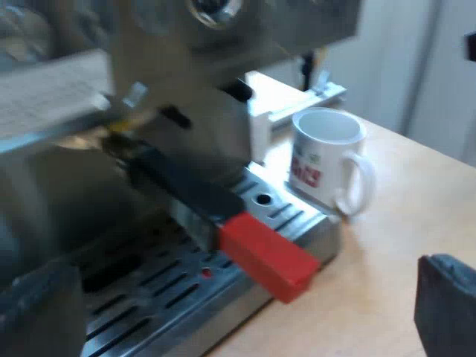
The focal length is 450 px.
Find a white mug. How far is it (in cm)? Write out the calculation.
Location: (329, 163)
Endpoints: (292, 159), (371, 164)
Span in the image = sqrt((371 - 292)**2 + (164 - 159)**2) = 79 px
Actual span ~ 9.1 cm
Distance from the camera = focal length * actual span / span in the image = 450 * 9.1 / 79 = 51.8 cm
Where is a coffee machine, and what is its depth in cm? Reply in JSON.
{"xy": [128, 174], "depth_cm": 25.0}
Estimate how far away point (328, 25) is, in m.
0.300
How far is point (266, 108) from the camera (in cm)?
57.2
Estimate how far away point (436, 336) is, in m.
0.114
